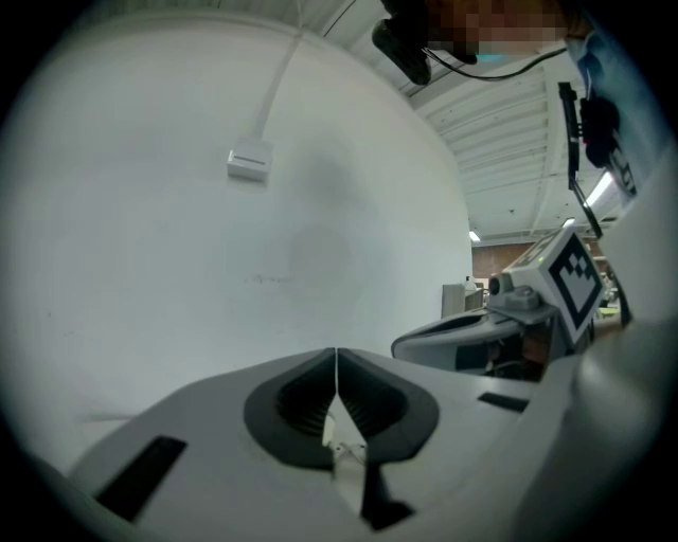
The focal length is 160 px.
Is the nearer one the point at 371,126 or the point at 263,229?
the point at 263,229

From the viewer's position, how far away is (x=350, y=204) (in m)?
0.434

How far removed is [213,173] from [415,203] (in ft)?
2.372

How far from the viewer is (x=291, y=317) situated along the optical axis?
339 millimetres

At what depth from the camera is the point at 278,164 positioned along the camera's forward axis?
1.045 ft

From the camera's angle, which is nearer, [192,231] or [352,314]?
[192,231]

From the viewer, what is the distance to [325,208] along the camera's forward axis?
1.278 feet

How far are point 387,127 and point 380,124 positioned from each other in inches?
1.67

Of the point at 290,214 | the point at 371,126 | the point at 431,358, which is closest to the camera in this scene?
the point at 431,358

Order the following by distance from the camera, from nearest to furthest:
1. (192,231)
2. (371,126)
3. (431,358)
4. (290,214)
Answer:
(431,358)
(192,231)
(290,214)
(371,126)

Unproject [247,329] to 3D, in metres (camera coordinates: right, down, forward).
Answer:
(-0.185, 0.119, 0.285)

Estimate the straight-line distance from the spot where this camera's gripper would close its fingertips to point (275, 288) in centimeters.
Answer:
25.5

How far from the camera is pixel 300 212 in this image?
1.156 feet

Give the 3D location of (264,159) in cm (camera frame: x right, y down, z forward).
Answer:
(-15.0, -22.3, 26.4)

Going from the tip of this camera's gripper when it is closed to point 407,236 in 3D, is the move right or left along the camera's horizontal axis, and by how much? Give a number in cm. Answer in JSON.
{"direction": "right", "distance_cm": 25.7}

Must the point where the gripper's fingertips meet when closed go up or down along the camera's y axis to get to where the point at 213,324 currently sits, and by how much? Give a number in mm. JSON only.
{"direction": "down", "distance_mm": 49}

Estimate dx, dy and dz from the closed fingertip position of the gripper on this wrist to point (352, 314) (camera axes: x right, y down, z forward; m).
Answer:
(0.027, 0.070, 0.325)

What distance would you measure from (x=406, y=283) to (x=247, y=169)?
1.946ft

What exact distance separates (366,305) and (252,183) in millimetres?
426

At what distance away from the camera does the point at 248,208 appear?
288 mm

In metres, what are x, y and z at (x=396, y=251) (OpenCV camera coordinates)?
(0.204, -0.069, 0.549)

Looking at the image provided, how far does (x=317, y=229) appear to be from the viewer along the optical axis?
0.377m

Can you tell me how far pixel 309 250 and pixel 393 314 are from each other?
14.67 inches

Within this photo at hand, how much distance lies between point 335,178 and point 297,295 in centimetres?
32.9

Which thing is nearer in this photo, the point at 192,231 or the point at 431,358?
the point at 431,358

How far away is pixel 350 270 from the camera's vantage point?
431 mm

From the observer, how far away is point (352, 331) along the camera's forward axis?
43.4cm
